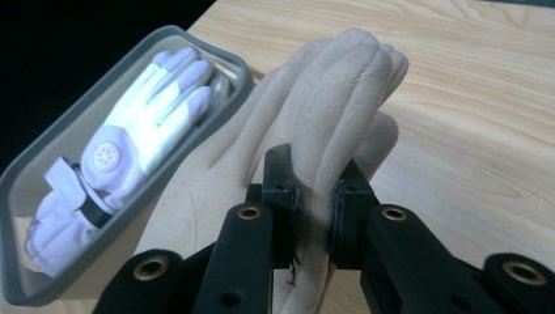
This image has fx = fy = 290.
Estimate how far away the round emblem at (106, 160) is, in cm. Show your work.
Actual span ≈ 3.0 cm
Endpoints: (106, 141), (106, 172)
Span in pixels = 172 - 141 = 31 px
Distance from the camera = focal length * actual span / span in pixels = 290 * 3.0 / 31 = 28.1 cm
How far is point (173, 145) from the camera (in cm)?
27.1
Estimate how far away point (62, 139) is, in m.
0.332
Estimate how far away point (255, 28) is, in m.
0.422
